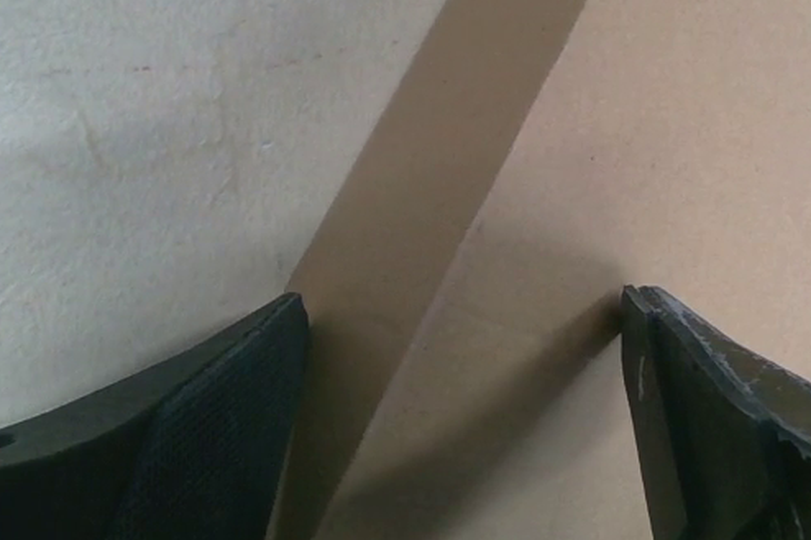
Q: Give me the fingertip distance to the cardboard @ (739, 156).
(A) 7.8 cm (B) 4.0 cm
A: A
